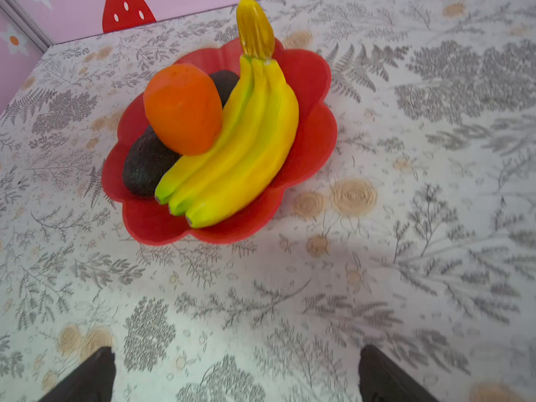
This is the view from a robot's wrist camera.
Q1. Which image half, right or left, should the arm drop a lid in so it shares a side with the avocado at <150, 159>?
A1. Left.

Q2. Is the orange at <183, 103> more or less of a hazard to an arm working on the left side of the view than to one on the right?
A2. More.

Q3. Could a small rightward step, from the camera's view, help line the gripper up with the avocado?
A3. No.

